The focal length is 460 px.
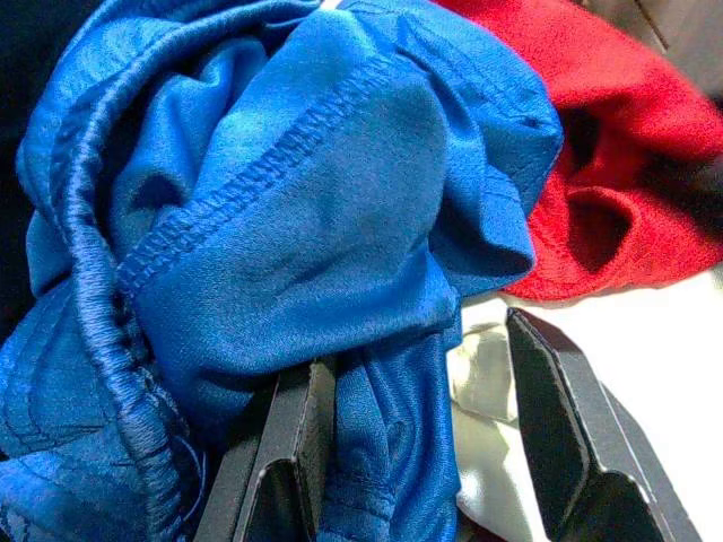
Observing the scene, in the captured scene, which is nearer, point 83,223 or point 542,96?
point 83,223

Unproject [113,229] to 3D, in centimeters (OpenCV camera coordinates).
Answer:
(-4.4, -0.7, 8.1)

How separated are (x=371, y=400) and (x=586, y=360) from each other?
40 mm

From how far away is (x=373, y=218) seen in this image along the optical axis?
0.260 ft

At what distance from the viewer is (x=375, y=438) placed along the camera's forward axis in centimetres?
8.8

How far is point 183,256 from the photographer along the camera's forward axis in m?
0.069

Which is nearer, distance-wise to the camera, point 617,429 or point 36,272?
point 617,429

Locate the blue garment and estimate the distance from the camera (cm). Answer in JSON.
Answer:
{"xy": [295, 216], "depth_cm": 7.3}

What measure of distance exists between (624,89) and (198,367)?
0.123 metres

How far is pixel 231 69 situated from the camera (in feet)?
0.320

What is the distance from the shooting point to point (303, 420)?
0.233 feet

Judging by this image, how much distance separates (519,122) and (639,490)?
79 mm

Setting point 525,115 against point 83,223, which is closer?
point 83,223

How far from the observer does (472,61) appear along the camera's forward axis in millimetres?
108

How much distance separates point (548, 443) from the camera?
78mm

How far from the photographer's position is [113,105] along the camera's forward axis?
81 millimetres

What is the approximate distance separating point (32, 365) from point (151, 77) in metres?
0.060

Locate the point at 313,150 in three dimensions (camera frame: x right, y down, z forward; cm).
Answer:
(-0.8, -1.9, 7.3)
